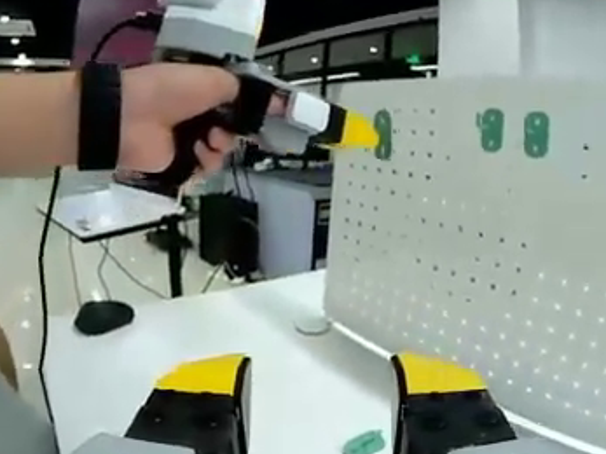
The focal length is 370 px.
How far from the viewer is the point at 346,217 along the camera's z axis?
0.53 meters

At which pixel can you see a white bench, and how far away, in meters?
(280, 330), 0.557 meters

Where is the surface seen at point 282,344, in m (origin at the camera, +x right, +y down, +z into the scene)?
(-0.031, 0.173, 0.521)

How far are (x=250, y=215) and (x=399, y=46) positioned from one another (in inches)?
103.54

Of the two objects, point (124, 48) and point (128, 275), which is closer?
point (124, 48)

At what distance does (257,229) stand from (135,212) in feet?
6.38

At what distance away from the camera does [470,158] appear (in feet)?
1.19

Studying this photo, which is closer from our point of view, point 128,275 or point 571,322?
point 571,322

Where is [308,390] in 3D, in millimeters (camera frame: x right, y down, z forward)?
(5, 199, 419)

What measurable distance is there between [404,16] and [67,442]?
4.27 metres

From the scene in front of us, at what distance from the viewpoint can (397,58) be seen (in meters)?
3.75

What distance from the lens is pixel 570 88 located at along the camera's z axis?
0.849 feet

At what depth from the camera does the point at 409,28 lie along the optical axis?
139.69 inches

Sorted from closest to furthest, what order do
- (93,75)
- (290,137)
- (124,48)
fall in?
(93,75)
(290,137)
(124,48)

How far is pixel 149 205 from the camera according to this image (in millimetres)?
819

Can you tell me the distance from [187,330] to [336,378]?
234mm

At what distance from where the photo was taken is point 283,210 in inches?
100.67

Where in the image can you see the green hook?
(381, 133)

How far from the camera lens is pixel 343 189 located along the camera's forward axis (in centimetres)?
53.0
